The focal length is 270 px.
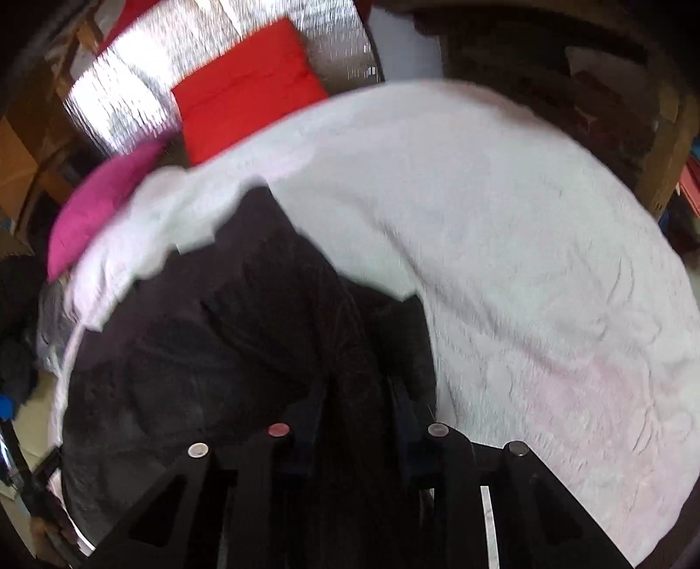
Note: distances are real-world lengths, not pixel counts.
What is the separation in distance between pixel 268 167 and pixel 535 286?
1.135ft

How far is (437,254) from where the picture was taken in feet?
0.581

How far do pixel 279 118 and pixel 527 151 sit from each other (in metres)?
0.516

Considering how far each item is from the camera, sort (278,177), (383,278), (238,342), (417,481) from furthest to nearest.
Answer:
(278,177), (383,278), (238,342), (417,481)

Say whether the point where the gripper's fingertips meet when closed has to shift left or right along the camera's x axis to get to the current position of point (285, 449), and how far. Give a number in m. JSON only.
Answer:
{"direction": "left", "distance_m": 0.022}

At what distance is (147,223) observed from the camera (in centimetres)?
40.5

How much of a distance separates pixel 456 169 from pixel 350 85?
0.668 metres

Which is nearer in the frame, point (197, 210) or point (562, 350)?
point (562, 350)

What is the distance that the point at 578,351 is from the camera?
11.0 centimetres

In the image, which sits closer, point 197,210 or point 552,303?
point 552,303

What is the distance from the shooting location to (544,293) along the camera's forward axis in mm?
135

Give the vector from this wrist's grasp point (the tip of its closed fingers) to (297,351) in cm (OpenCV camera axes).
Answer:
(-3.1, -1.3, 1.3)

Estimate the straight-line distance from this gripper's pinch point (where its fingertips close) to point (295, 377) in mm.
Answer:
33

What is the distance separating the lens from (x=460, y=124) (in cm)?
25.3

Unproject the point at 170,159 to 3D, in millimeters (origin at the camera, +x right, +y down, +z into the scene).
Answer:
(-572, -462, 602)

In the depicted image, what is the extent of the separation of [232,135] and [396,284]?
58.3 cm

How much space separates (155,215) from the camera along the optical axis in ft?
1.348

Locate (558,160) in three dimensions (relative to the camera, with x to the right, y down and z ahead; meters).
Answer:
(0.204, -0.146, 0.179)

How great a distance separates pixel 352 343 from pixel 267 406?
59 mm

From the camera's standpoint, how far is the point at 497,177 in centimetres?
19.5

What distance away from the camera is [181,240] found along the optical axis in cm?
31.2

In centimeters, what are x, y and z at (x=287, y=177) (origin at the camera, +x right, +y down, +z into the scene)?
(-8.0, -15.6, 29.0)

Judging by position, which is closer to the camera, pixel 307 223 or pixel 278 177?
pixel 307 223

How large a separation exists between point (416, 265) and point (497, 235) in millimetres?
65

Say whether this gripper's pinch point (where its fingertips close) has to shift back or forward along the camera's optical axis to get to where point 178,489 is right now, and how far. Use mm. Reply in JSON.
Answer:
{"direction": "back", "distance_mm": 80}

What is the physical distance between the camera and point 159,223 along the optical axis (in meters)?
0.399

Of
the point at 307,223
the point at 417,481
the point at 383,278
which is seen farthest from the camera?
the point at 307,223
